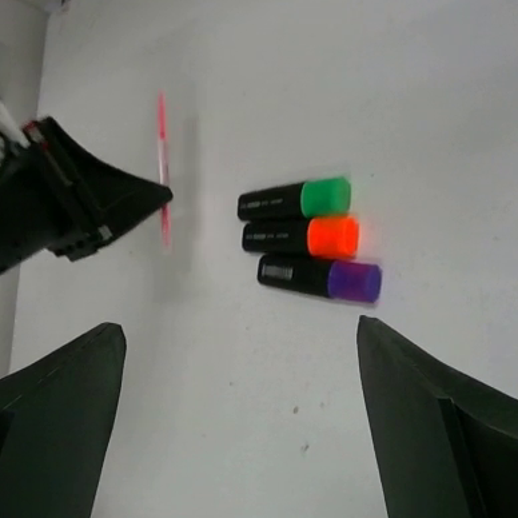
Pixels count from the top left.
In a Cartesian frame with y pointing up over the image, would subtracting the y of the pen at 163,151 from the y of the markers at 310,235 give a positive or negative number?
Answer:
negative
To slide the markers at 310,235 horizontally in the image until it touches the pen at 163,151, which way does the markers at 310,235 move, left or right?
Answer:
left
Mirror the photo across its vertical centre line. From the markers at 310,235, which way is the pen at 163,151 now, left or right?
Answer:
right
